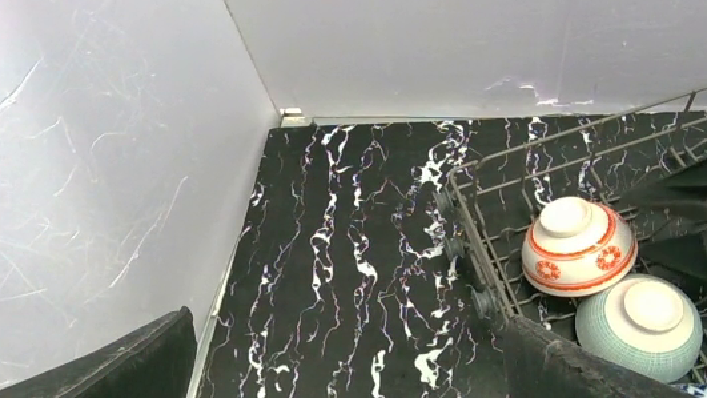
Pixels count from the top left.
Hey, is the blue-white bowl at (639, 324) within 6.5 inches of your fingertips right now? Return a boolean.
false
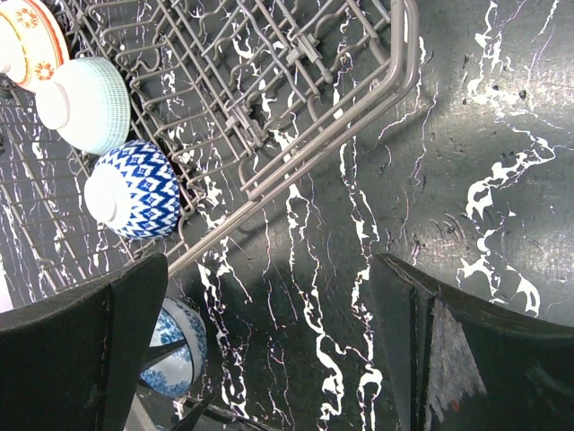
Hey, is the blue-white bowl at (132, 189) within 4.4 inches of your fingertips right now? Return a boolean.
false
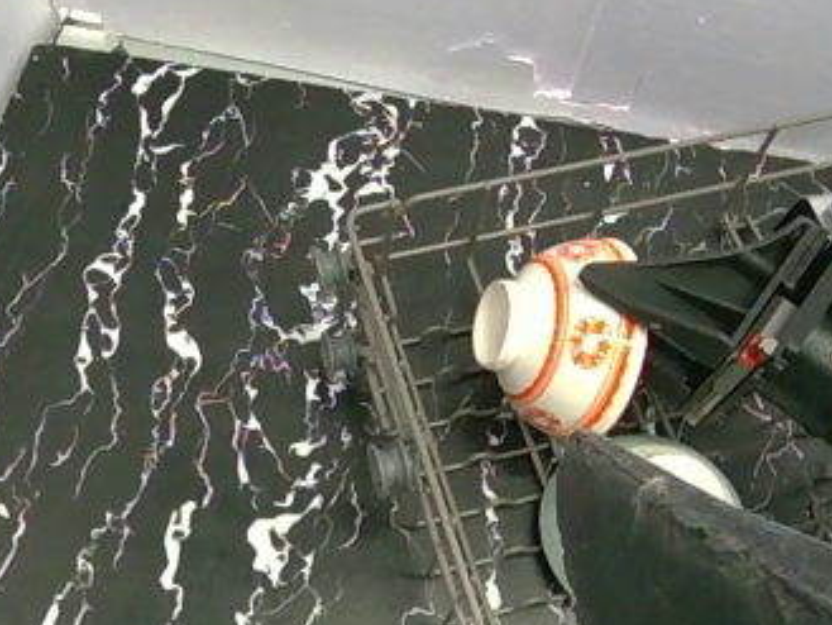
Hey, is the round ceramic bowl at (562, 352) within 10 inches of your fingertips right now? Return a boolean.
false
